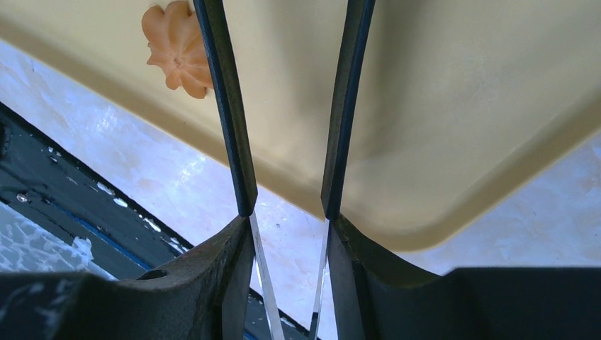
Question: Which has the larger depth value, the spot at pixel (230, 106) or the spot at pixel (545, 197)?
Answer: The spot at pixel (545, 197)

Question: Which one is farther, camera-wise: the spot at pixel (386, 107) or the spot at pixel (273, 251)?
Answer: The spot at pixel (273, 251)

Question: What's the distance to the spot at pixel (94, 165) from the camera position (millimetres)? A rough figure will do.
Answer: 237 mm

